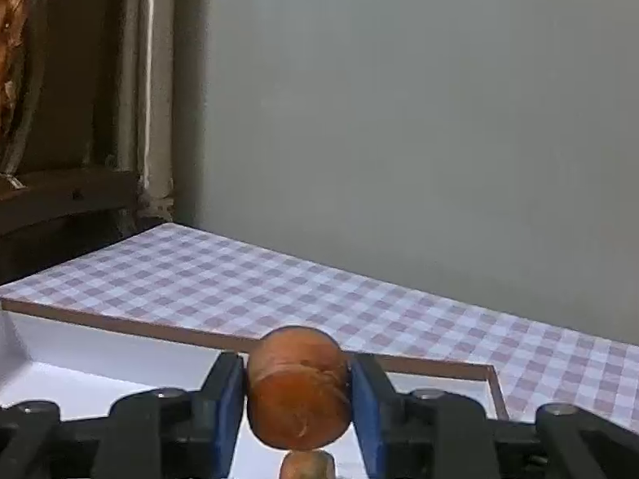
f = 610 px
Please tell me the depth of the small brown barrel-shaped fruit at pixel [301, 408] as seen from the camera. Around 4.9 in
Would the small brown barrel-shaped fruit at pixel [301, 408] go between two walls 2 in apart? Yes
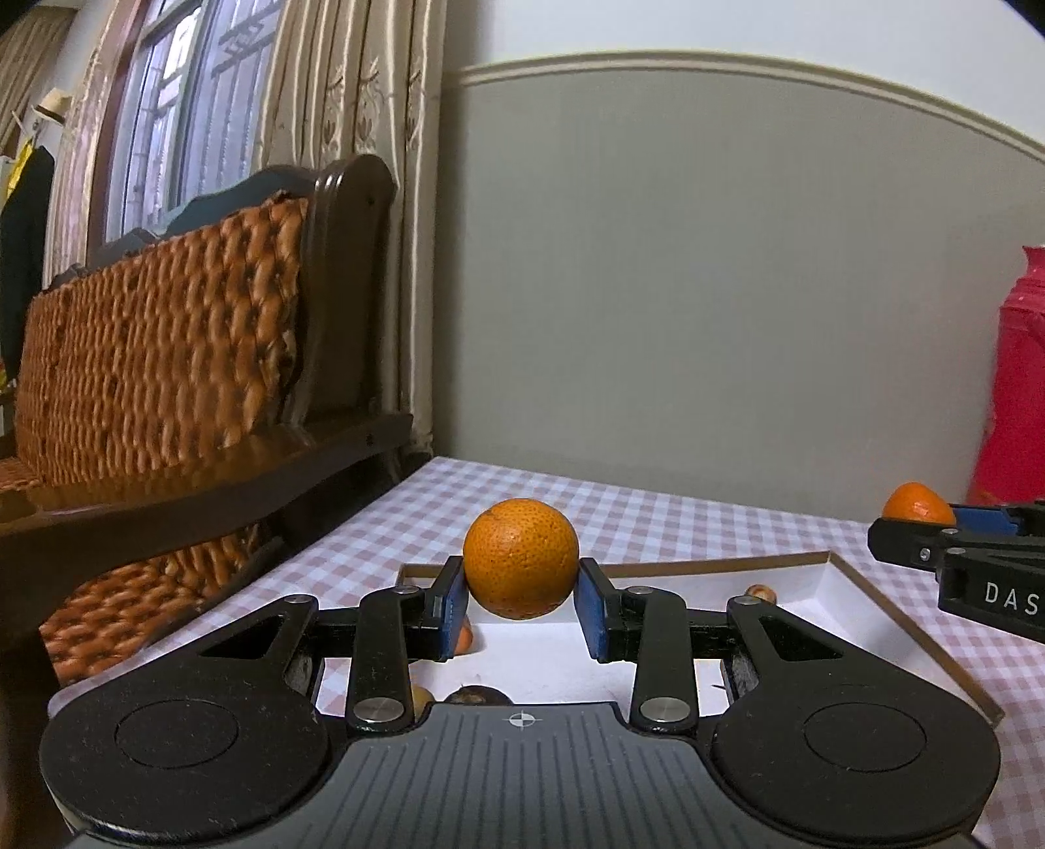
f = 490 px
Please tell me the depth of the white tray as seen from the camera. Around 11.0 in
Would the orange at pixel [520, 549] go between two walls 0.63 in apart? No
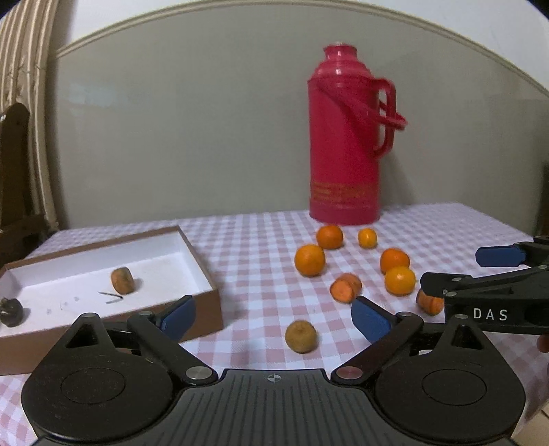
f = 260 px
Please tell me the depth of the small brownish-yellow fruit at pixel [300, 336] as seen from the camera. Around 7.5 in
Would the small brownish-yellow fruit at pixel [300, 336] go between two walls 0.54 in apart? No
